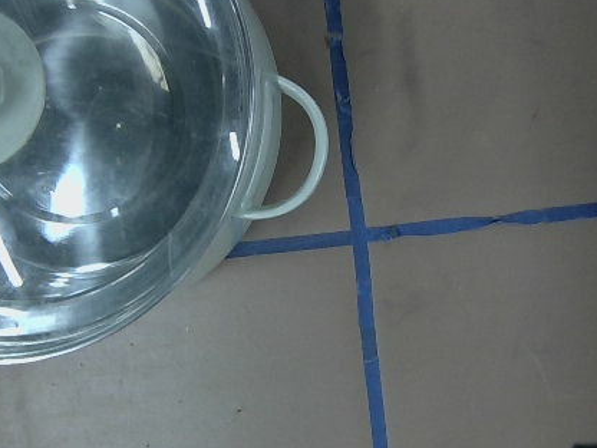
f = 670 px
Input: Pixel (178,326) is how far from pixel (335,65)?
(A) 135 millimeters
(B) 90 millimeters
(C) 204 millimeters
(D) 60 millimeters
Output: C
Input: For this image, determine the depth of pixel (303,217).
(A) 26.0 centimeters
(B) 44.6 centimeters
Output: B
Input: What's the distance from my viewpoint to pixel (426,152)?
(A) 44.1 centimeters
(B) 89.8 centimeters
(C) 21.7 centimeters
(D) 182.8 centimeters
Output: A
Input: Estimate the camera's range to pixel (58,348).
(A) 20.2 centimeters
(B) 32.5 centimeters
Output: B
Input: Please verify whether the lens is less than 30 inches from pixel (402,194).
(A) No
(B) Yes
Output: B
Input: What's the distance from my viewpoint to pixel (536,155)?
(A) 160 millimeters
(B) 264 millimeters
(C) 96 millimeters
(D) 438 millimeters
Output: D
